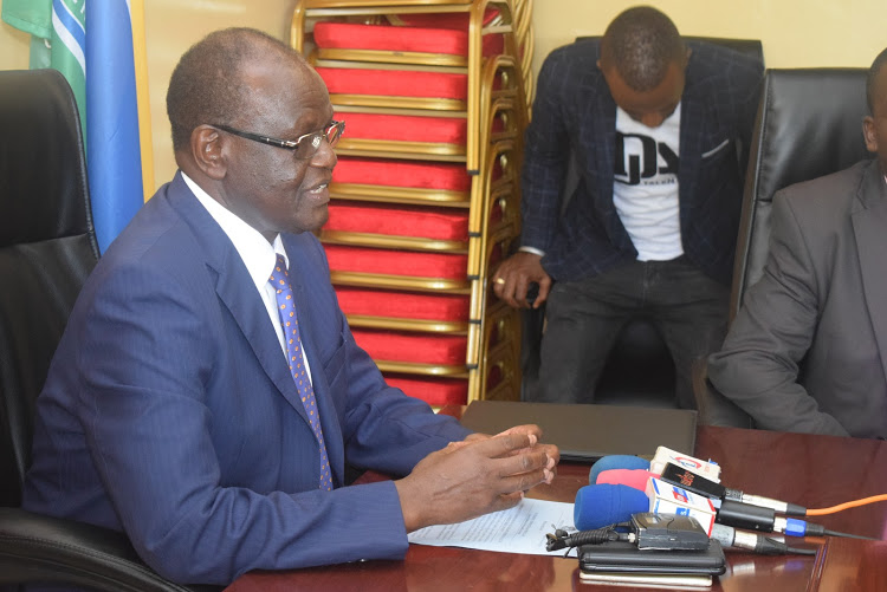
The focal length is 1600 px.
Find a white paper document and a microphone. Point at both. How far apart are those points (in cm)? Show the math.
White paper document: pixel (504, 529), depth ~ 172.3 cm
Microphone: pixel (635, 501), depth ~ 167.3 cm
Difference across the image ~ 14.0 cm
Depth difference = 172.3 - 167.3 = 5.0 cm
Total distance = sqrt(difference across the image**2 + depth difference**2) = sqrt(14.0**2 + 5.0**2) = 14.9 cm
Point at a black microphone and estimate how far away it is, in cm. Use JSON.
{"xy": [724, 492], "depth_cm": 172.2}
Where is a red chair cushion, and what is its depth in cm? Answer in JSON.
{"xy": [401, 39], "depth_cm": 334.5}
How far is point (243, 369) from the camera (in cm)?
178.7
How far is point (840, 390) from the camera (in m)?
2.376
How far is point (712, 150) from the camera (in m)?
3.204
